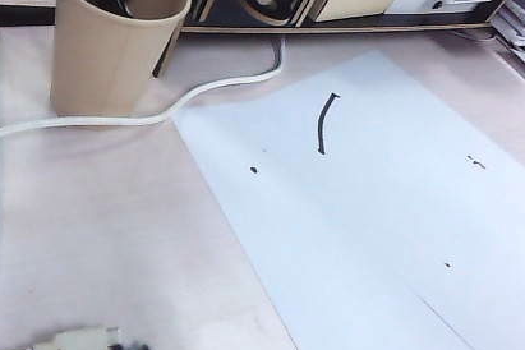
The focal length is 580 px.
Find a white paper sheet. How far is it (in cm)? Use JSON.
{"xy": [422, 268], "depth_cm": 36.9}
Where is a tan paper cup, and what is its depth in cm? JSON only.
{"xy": [106, 54], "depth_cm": 31.1}
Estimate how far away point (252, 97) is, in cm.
43.4
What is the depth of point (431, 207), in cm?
41.4
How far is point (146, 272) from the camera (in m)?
0.30
